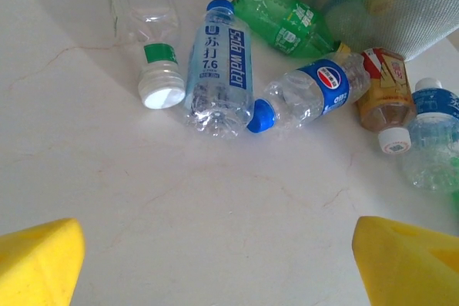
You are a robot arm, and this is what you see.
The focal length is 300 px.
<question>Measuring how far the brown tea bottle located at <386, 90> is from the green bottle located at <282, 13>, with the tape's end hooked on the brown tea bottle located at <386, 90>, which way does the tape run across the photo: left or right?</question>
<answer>Left</answer>
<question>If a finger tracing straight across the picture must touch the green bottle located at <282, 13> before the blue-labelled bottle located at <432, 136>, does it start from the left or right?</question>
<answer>Left</answer>
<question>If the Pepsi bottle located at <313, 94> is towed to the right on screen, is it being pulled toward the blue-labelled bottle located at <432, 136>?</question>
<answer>Yes</answer>
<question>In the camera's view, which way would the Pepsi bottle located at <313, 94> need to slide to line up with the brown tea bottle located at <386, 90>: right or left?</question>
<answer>Right</answer>
